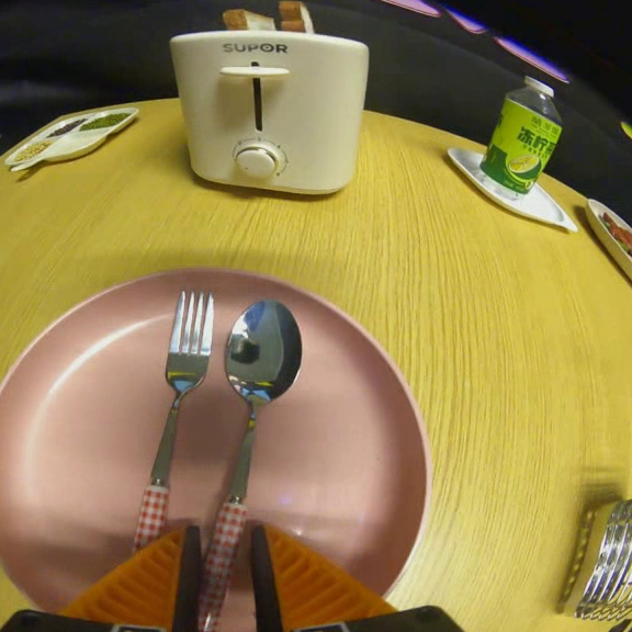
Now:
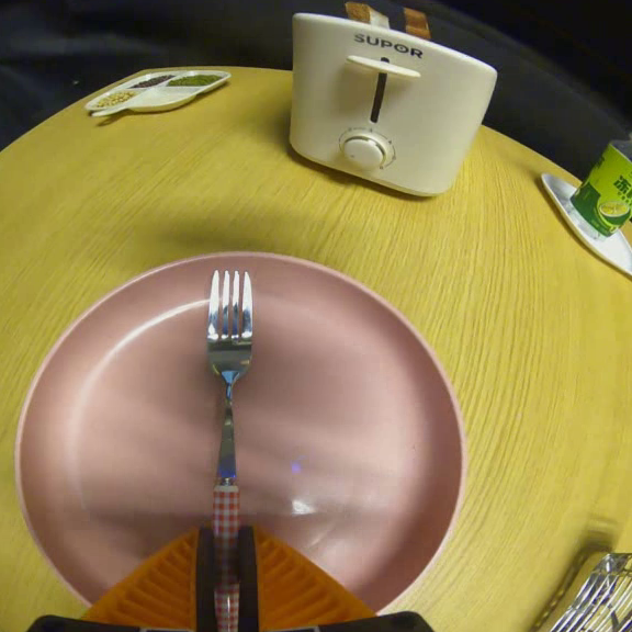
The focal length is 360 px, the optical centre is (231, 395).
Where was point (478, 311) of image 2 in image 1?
[401, 291]
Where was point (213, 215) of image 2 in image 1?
[128, 251]
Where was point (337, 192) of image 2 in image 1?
[242, 208]
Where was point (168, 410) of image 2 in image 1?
[112, 439]
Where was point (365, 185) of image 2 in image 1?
[268, 196]
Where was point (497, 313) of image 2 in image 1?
[421, 289]
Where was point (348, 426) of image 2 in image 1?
[298, 425]
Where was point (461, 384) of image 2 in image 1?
[398, 363]
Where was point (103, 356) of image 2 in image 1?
[43, 396]
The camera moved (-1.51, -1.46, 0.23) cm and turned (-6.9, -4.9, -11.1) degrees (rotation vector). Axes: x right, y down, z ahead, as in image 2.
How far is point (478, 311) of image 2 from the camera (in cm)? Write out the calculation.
Same point in image 1: (401, 291)
Lens distortion: too large to triangulate
Depth ≈ 18.0 cm
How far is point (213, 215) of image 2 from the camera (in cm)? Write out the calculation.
Same point in image 1: (128, 251)
Lens distortion: too large to triangulate
Depth ≈ 21.1 cm
